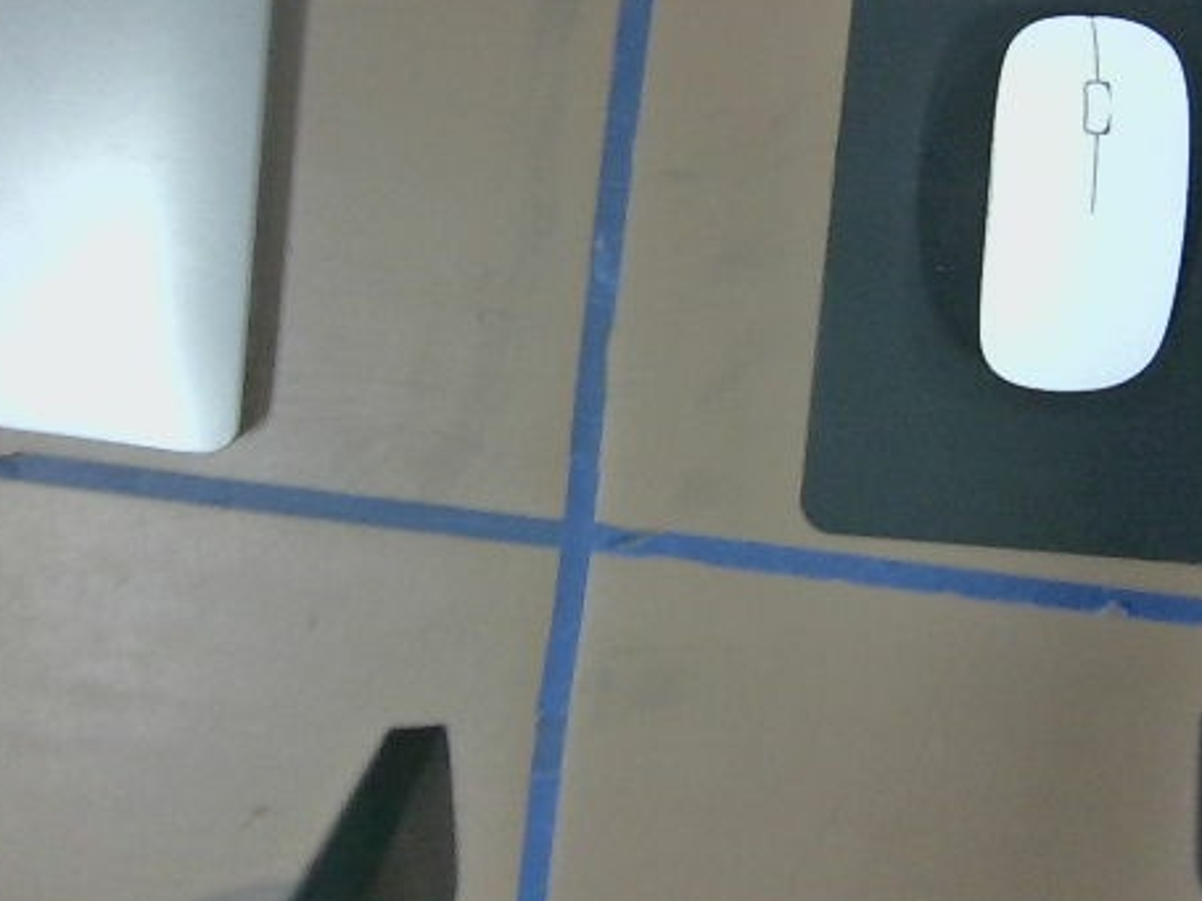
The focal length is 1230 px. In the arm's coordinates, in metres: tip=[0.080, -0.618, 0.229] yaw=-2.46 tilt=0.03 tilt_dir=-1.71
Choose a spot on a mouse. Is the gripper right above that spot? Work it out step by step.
Mouse: at (1087, 186)
Going straight down, the gripper lands at: (751, 418)
Gap right in the image ≈ 0.098 m
Gap up in the image ≈ 0.071 m
Image right, in the arm's axes = (cos(yaw), sin(yaw)) = (cos(-2.46), sin(-2.46)) = (-0.777, -0.630)
Image up, in the arm's axes = (-sin(yaw), cos(yaw)) = (0.630, -0.777)
Move = gap right · image right + gap up · image up = 0.098 · (-0.777, -0.630) + 0.071 · (0.630, -0.777) = (-0.031, -0.117) m
Target = tip + move = (0.080, -0.618) + (-0.031, -0.117) = (0.049, -0.735) m
Length of the move = √((-0.031)² + (-0.117)²) = 0.121 m
Lined up (within 0.02 m)? 0.121 ≥ 0.02, so no
